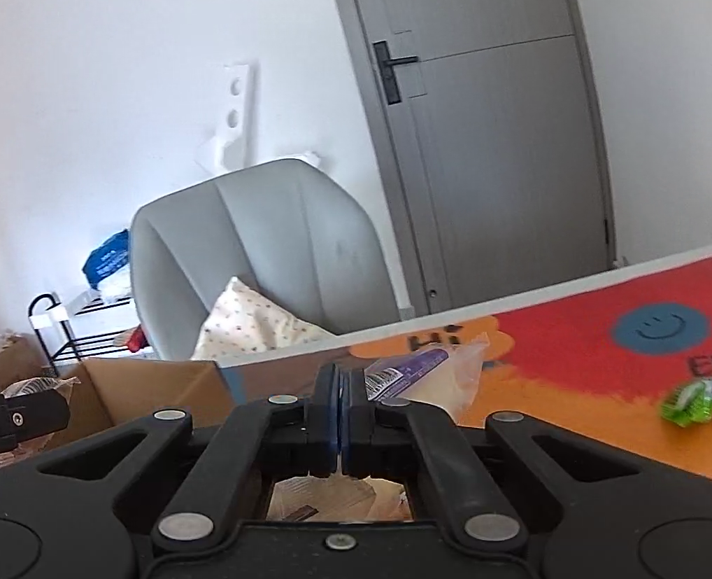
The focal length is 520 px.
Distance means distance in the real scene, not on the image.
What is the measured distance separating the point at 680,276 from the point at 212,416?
46.4 centimetres

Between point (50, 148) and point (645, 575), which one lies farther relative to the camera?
point (50, 148)

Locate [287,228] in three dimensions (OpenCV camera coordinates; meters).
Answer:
(-0.127, -0.113, 0.967)

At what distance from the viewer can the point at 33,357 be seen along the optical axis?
7.294 feet

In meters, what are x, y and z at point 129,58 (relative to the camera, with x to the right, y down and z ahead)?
(-0.871, -0.874, 1.728)

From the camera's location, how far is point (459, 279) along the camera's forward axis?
78.63 inches

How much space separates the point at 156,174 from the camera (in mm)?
1899

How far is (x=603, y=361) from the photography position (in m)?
0.393

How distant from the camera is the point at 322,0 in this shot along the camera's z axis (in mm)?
1627

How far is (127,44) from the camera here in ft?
5.599

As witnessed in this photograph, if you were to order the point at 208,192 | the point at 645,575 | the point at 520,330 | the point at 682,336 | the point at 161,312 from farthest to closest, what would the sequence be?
the point at 208,192 > the point at 161,312 > the point at 520,330 > the point at 682,336 > the point at 645,575

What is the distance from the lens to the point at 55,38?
1.701 meters

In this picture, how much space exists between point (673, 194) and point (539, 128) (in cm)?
61.2

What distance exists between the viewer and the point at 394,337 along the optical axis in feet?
1.744

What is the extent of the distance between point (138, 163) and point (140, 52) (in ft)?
1.435

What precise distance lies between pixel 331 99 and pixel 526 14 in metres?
0.778

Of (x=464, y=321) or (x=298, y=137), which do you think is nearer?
(x=464, y=321)

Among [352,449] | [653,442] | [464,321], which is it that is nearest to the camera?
[352,449]

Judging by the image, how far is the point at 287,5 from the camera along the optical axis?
163.7cm

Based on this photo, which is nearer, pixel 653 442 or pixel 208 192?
pixel 653 442

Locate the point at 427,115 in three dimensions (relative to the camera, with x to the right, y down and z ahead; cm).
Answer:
(25.6, -60.9, 176.6)

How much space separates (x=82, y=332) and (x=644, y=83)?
7.935ft

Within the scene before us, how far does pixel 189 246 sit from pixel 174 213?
0.232ft
